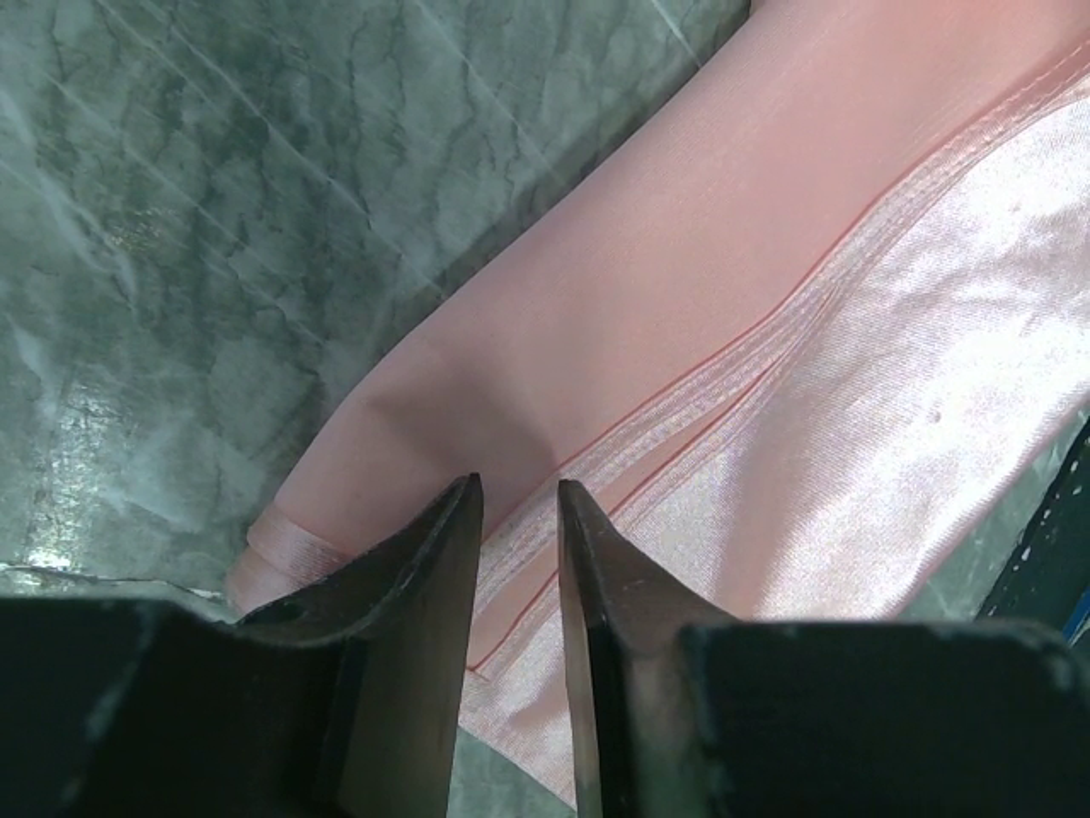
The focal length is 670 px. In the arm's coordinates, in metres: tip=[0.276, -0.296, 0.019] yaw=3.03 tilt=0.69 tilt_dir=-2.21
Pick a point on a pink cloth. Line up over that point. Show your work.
Pink cloth: at (796, 331)
Spot straight below the gripper: (508, 483)
Offset right in the image ~ 0.078 m
Offset up in the image ~ 0.031 m
Image right, in the arm's axes = (cos(yaw), sin(yaw)) = (cos(3.03), sin(3.03)) = (-0.994, 0.111)
Image up, in the arm's axes = (-sin(yaw), cos(yaw)) = (-0.111, -0.994)
Move = offset right * image right + offset up * image up = 0.078 * (-0.994, 0.111) + 0.031 * (-0.111, -0.994) = (-0.081, -0.022) m
New position = tip + move = (0.276, -0.296) + (-0.081, -0.022) = (0.195, -0.318) m
Length of the move = sqrt((-0.081)**2 + (-0.022)**2) = 0.084 m
Already lined up (within 0.02 m)? 0.084 >= 0.02, so no
